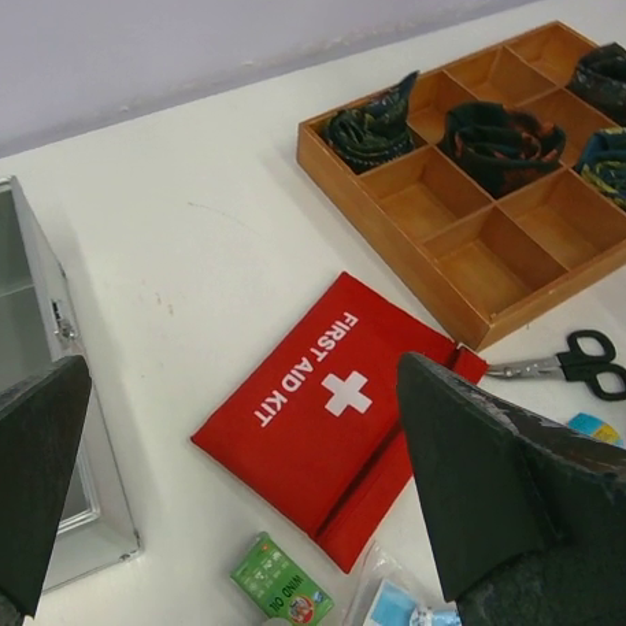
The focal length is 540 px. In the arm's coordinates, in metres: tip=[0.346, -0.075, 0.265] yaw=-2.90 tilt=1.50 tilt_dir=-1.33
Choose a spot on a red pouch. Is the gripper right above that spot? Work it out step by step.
Red pouch: at (308, 433)
Where the gripper would land: (261, 537)
Error right in the picture ≈ 0.034 m
Error up in the picture ≈ 0.066 m
Picture right, in the arm's axes = (cos(yaw), sin(yaw)) = (cos(-2.90), sin(-2.90)) = (-0.971, -0.239)
Picture up, in the arm's axes = (-sin(yaw), cos(yaw)) = (0.239, -0.971)
Move = error right · picture right + error up · picture up = 0.034 · (-0.971, -0.239) + 0.066 · (0.239, -0.971) = (-0.017, -0.072) m
New position = tip + move = (0.346, -0.075) + (-0.017, -0.072) = (0.329, -0.147) m
Length of the move = √((-0.017)² + (-0.072)²) = 0.074 m
Lined up (within 0.02 m)? 0.074 ≥ 0.02, so no
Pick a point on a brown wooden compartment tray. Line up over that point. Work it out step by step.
Brown wooden compartment tray: at (488, 262)
Where the gripper would land: (261, 537)
Error right in the picture ≈ 0.204 m
Error up in the picture ≈ 0.223 m
Picture right, in the arm's axes = (cos(yaw), sin(yaw)) = (cos(-2.90), sin(-2.90)) = (-0.971, -0.239)
Picture up, in the arm's axes = (-sin(yaw), cos(yaw)) = (0.239, -0.971)
Move = error right · picture right + error up · picture up = 0.204 · (-0.971, -0.239) + 0.223 · (0.239, -0.971) = (-0.145, -0.265) m
New position = tip + move = (0.346, -0.075) + (-0.145, -0.265) = (0.201, -0.340) m
Length of the move = √((-0.145)² + (-0.265)²) = 0.302 m
Lined up already (within 0.02 m)? 0.302 ≥ 0.02, so no
